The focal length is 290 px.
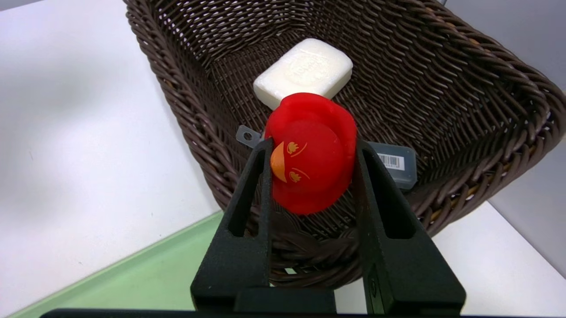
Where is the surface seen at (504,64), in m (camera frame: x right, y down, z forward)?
(0.134, -0.059, 0.173)

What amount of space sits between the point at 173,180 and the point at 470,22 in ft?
0.877

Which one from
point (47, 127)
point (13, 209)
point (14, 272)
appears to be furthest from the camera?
point (47, 127)

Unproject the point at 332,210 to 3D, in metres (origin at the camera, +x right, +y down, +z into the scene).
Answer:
(0.037, 0.039, 0.226)

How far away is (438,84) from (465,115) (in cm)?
3.1

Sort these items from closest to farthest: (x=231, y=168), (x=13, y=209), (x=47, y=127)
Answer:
(x=231, y=168), (x=13, y=209), (x=47, y=127)

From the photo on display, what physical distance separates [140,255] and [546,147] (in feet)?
0.889

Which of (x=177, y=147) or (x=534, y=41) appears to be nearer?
(x=534, y=41)

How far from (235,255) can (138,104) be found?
28.6 cm

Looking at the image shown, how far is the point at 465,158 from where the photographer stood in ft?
0.630

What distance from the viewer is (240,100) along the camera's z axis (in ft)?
0.926

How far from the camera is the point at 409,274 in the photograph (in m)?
0.065

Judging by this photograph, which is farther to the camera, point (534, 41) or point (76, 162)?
point (76, 162)

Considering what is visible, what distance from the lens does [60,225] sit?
0.772 ft

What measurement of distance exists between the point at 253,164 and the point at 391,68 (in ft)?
0.638

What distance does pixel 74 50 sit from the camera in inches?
13.69

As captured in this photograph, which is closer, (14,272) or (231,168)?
(231,168)

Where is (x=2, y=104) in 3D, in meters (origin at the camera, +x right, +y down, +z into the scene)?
(-0.301, -0.060, 0.303)

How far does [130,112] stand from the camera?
29.8 centimetres

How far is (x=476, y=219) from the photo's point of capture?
0.240m

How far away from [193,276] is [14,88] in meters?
0.303

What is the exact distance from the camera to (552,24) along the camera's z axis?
0.165 metres

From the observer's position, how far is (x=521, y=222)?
0.229m
